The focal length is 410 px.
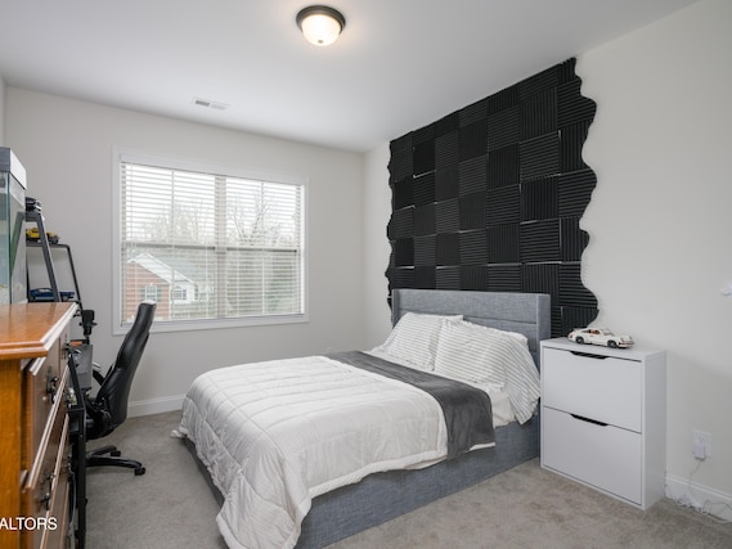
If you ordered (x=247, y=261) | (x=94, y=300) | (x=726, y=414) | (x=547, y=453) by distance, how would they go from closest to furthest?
(x=726, y=414)
(x=547, y=453)
(x=94, y=300)
(x=247, y=261)

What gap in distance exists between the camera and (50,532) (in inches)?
39.5

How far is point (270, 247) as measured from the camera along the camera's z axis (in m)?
4.37

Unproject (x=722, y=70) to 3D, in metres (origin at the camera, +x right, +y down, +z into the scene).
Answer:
(1.90, -1.09, 2.26)

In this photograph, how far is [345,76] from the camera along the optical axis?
10.0 ft

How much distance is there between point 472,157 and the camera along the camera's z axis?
3648 mm

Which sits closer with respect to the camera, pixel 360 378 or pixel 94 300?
pixel 360 378

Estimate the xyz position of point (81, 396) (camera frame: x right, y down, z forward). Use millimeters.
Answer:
(-1277, 549, 1806)

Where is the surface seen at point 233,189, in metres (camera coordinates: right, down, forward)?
(-1.35, -0.86, 4.14)

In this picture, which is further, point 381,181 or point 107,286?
point 381,181

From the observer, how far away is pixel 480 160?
3582 mm

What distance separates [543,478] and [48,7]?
3972 mm

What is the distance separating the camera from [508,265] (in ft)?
11.0

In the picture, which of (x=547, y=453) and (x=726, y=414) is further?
(x=547, y=453)

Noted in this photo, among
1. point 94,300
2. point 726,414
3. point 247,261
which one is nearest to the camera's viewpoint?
point 726,414

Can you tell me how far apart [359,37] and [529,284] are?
2108 mm

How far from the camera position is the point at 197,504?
224cm

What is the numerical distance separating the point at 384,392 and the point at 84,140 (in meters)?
3.23

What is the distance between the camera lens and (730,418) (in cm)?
223

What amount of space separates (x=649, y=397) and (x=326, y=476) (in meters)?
1.80

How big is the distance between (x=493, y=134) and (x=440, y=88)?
58 cm

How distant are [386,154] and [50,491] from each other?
13.9ft

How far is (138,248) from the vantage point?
3.67m
